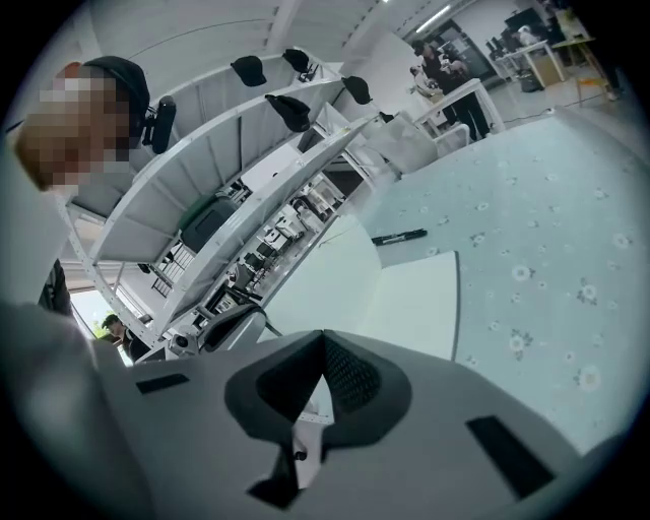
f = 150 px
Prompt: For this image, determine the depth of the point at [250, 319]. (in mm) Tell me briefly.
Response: 168 millimetres, roughly.

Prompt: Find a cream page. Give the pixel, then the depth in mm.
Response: [420, 295], 191 millimetres

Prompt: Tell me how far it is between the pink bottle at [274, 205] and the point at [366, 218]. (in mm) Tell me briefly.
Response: I can't tell, because I don't see any pink bottle.

